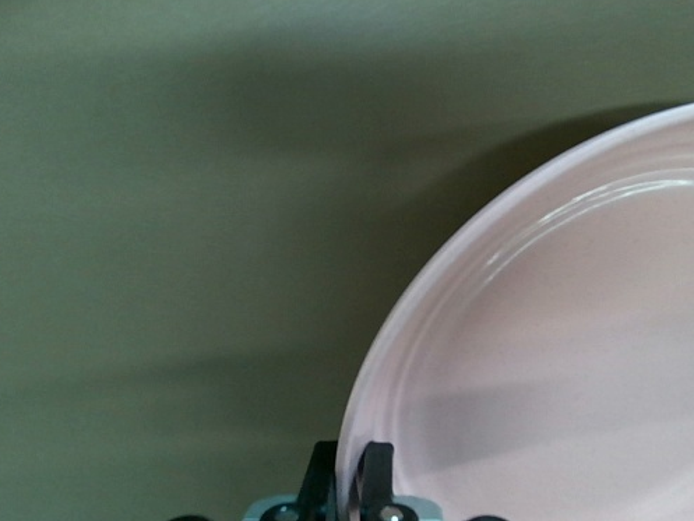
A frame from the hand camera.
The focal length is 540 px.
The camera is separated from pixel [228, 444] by 19 centimetres.
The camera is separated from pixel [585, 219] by 14 centimetres.
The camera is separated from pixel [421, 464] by 16 centimetres.
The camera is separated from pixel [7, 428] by 19 centimetres.
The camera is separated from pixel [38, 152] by 15 centimetres.
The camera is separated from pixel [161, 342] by 17 centimetres.
